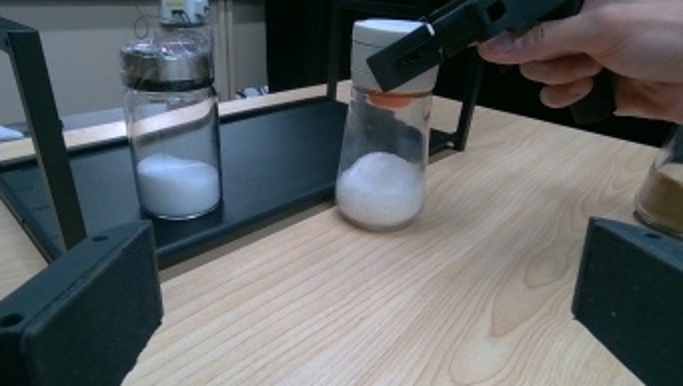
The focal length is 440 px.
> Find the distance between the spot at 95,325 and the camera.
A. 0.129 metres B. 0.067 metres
B
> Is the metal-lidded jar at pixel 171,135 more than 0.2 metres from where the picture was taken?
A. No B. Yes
B
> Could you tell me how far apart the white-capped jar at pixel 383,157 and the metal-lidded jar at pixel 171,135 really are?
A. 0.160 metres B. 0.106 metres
A
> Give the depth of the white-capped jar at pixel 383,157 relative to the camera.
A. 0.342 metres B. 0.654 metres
A
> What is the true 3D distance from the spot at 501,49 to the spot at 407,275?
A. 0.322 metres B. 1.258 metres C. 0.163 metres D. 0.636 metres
C
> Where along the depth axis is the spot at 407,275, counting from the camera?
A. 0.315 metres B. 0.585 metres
A
